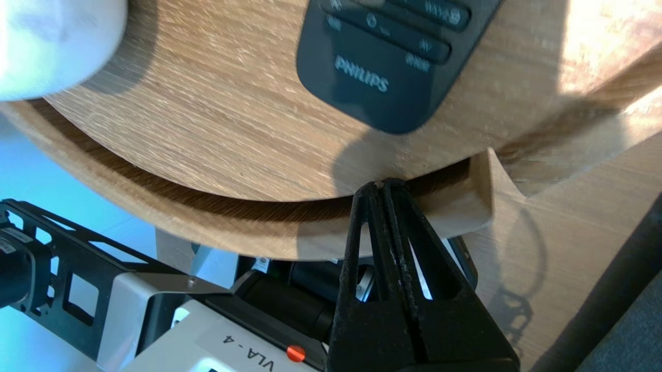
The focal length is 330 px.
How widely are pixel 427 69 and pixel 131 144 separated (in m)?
0.16

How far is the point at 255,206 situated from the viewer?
0.17m

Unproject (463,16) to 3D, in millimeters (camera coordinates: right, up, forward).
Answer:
(34, 45, 87)

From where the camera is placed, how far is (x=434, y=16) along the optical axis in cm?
8.9

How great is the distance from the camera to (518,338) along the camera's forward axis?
29.32 inches

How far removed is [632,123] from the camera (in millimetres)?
90

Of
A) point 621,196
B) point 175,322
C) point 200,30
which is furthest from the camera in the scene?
point 621,196

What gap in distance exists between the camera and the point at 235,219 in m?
0.17

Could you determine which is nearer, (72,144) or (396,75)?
(396,75)

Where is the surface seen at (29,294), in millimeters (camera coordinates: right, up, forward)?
(-388, -137, 420)

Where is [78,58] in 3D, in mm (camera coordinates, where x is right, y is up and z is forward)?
(-97, 49, 126)

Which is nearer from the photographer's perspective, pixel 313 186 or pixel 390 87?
pixel 390 87

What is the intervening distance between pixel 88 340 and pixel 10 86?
1.353 ft

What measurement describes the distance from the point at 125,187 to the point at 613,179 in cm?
69.2

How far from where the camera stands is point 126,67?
0.16 metres

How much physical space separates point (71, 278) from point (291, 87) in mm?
448

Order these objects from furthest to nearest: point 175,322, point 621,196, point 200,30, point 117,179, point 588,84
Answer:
point 621,196, point 175,322, point 117,179, point 200,30, point 588,84

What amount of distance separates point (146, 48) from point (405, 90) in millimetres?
120

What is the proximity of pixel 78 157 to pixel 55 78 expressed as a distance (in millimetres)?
77

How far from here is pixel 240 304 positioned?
408 millimetres

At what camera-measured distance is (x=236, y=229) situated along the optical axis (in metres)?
0.17

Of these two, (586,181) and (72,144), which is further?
(586,181)

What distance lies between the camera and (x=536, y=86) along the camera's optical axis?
0.10m
